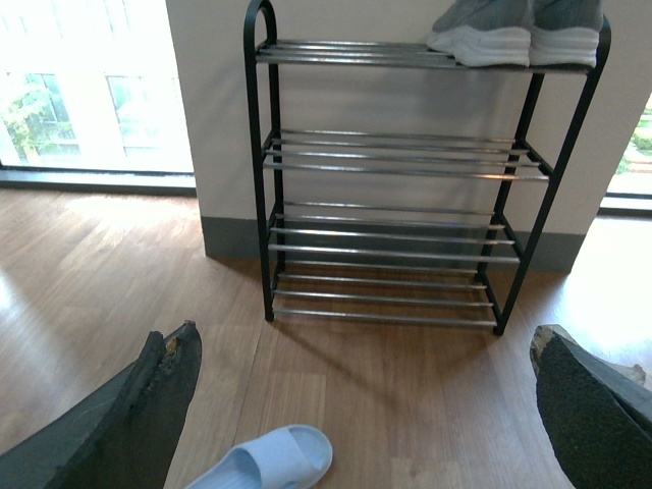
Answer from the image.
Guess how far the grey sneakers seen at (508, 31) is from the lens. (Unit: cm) Approximately 47 centimeters.
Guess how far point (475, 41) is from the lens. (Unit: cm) Approximately 49 centimeters.
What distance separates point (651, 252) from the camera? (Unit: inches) Approximately 43 inches.
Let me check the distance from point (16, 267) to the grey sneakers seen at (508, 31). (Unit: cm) Approximately 111 centimeters.
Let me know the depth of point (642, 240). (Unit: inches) Approximately 45 inches.
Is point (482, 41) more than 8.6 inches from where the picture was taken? Yes.
